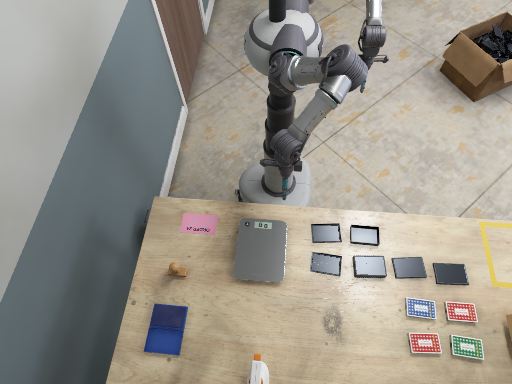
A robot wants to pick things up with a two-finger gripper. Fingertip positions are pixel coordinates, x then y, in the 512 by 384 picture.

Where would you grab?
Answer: [[367, 254], [371, 281]]

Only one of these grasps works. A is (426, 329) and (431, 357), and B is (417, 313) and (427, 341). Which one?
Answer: A

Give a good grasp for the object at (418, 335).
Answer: [[422, 328], [427, 358]]

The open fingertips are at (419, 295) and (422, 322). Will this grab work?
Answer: Yes

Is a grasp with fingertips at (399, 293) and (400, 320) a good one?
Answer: No

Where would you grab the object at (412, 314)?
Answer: [[419, 295], [421, 322]]

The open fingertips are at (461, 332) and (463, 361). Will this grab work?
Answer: Yes

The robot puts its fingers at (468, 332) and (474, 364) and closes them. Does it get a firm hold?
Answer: Yes

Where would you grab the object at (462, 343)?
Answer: [[465, 332], [468, 362]]

